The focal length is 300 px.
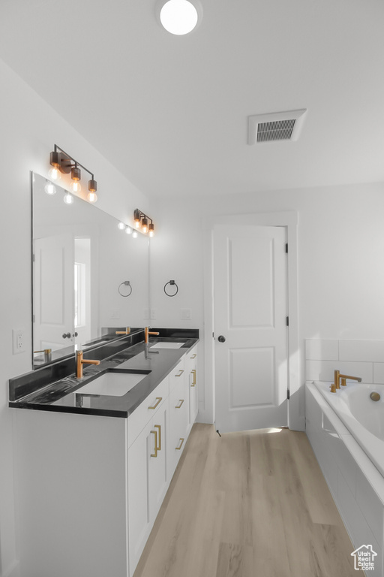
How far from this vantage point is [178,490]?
2.10 meters

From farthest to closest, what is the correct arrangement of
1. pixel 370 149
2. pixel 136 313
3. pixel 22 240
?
pixel 136 313
pixel 370 149
pixel 22 240

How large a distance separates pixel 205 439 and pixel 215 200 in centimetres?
233

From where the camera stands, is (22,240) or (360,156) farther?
(360,156)

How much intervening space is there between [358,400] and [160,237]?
7.92 ft

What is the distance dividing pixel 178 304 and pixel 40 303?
5.73ft

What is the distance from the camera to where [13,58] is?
1.34 m

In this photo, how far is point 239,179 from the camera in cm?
278

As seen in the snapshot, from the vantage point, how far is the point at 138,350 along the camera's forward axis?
8.36ft

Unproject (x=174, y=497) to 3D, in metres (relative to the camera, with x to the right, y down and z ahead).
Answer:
(-0.12, 1.39, 2.03)

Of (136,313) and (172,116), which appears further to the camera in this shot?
(136,313)

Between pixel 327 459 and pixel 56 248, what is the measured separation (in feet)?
7.55

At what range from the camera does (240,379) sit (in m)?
3.05

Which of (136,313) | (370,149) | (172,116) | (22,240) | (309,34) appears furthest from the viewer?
(136,313)

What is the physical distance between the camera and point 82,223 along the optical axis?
6.53 ft

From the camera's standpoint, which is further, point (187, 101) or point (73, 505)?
point (187, 101)

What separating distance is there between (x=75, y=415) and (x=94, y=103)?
1.58 m

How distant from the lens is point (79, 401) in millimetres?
1368

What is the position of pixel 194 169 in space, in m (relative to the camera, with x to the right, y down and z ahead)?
(0.02, -1.00, 2.55)

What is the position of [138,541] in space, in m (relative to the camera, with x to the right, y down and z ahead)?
(-0.25, 1.16, 1.41)

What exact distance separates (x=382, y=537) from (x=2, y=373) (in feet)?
5.84

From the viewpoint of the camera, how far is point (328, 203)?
2969 mm

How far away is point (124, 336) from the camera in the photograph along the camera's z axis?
2646 millimetres
